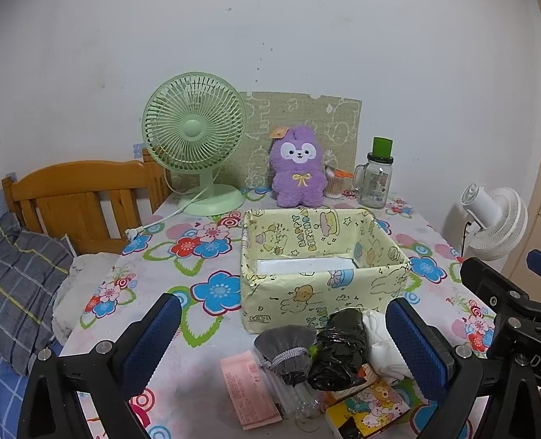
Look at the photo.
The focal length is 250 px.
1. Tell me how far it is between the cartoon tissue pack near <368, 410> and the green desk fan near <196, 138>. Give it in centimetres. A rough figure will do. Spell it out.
Forty-nine centimetres.
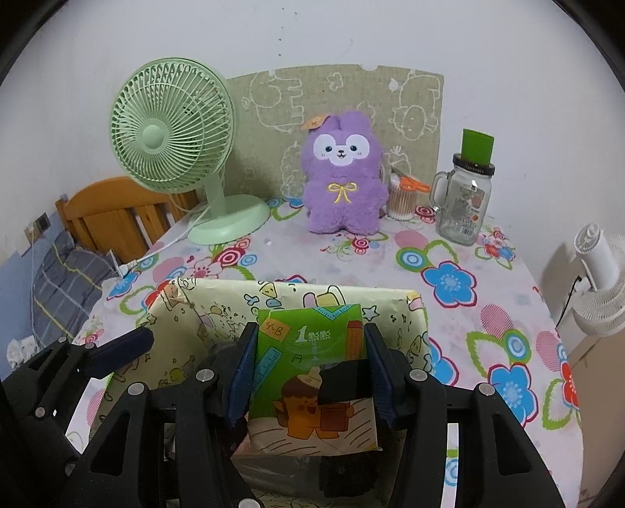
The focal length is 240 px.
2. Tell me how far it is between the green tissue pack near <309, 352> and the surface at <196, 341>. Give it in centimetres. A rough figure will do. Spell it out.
Fourteen centimetres.
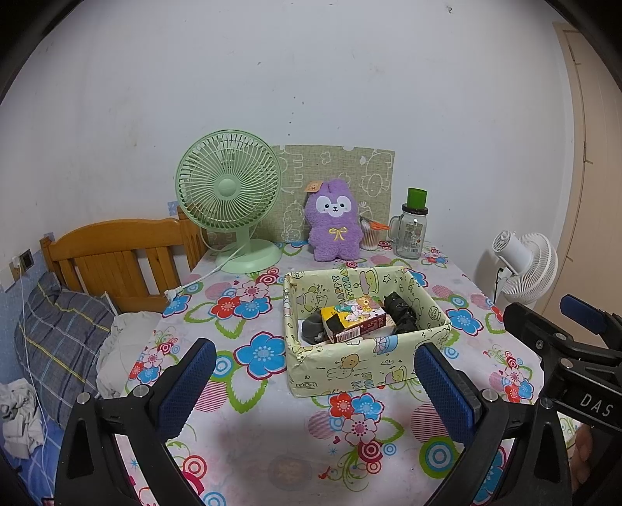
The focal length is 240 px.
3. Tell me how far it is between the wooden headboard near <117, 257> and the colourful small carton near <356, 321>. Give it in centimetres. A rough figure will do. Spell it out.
Eighty-five centimetres.
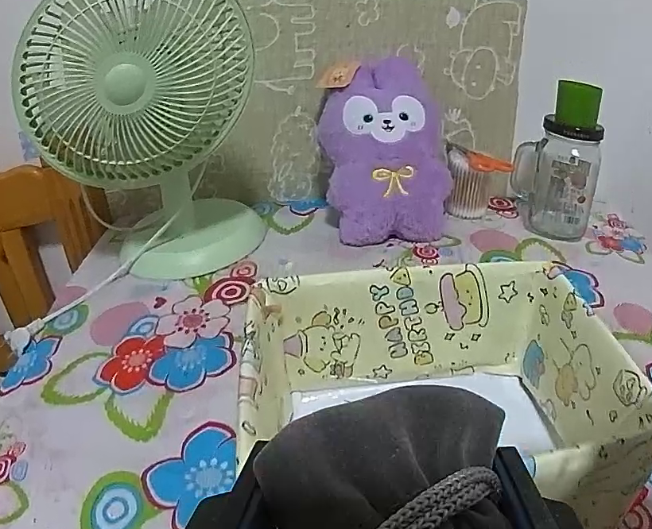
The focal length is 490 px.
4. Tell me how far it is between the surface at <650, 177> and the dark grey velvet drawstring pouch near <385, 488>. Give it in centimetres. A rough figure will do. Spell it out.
Seventy-six centimetres.
